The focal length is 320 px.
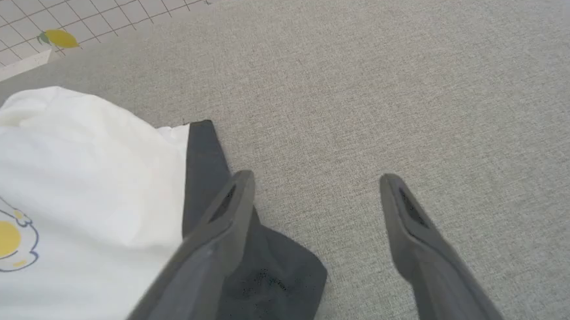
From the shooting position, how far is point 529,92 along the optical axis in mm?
211

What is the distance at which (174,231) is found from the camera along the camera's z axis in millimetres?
192

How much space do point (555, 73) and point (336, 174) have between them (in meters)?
0.178

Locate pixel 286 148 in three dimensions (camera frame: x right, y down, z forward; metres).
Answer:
(0.001, -0.008, 0.221)

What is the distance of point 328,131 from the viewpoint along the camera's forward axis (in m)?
0.222

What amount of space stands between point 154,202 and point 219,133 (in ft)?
0.217

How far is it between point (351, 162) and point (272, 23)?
0.536ft

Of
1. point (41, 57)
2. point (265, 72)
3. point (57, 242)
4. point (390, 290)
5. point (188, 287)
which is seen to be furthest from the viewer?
point (41, 57)

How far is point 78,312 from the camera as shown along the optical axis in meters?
0.172

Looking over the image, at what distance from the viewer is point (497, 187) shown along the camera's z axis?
0.594ft

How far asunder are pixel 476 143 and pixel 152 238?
0.678ft

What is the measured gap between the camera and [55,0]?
2.405 ft

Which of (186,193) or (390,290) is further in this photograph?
(186,193)

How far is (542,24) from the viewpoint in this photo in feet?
0.799

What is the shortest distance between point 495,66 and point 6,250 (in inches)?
13.28

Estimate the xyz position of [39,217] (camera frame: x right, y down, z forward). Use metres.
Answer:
(-0.139, 0.032, 0.188)

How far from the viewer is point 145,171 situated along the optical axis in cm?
21.0

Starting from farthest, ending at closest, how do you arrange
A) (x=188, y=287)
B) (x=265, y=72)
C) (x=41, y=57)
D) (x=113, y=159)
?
(x=41, y=57) → (x=265, y=72) → (x=113, y=159) → (x=188, y=287)

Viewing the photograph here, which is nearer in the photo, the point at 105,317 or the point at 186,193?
the point at 105,317

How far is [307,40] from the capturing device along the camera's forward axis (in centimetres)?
27.4

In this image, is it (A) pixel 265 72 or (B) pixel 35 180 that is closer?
(B) pixel 35 180

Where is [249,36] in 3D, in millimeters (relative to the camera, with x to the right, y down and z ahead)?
(-32, -112, 291)
